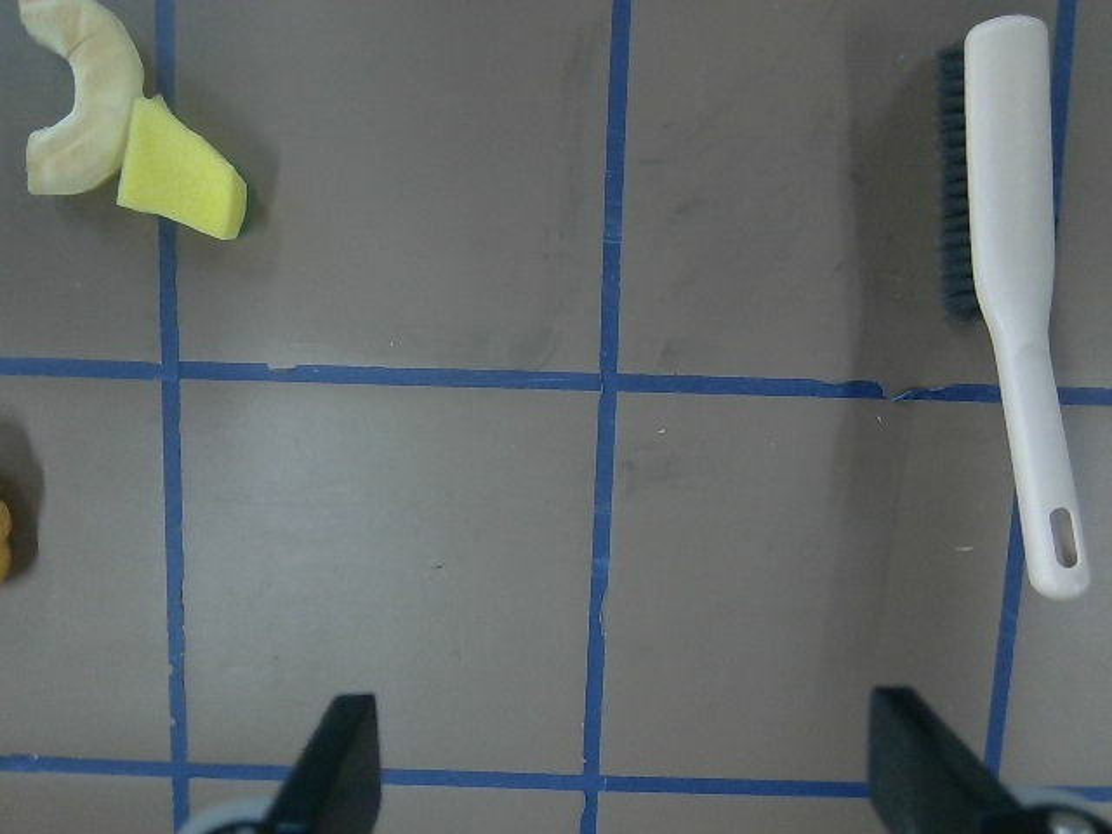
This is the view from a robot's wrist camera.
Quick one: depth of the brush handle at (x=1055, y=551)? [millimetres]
372

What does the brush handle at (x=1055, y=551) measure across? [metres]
0.026

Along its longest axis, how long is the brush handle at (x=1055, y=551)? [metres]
0.120

